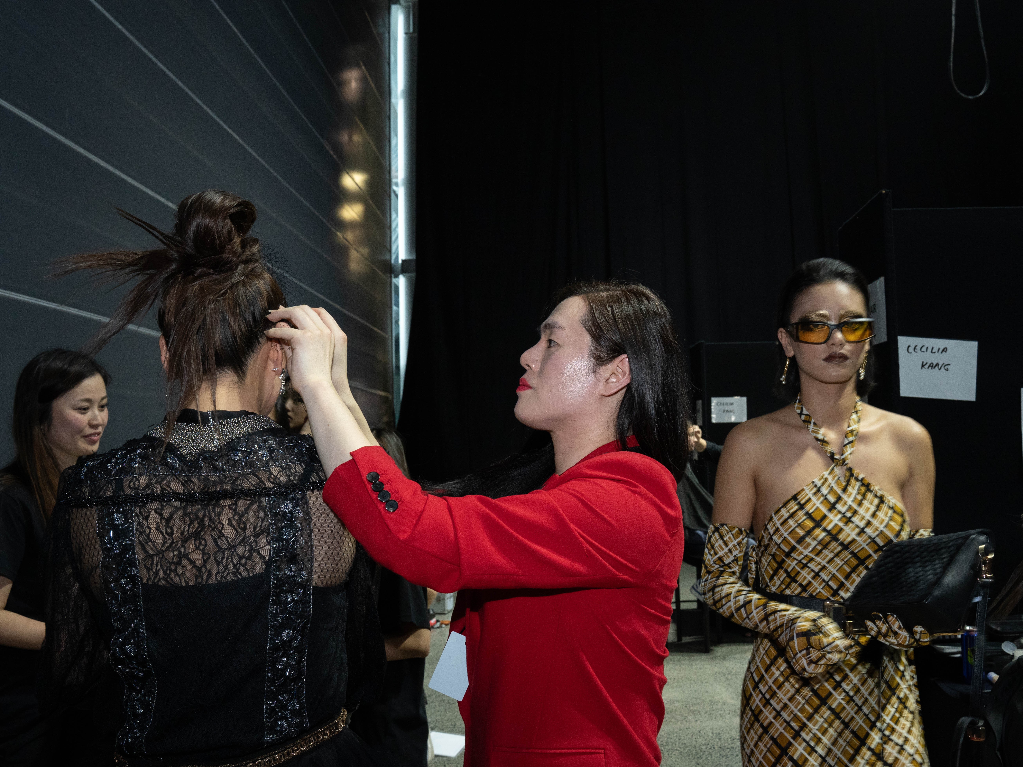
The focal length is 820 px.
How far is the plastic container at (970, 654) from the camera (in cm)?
224.0
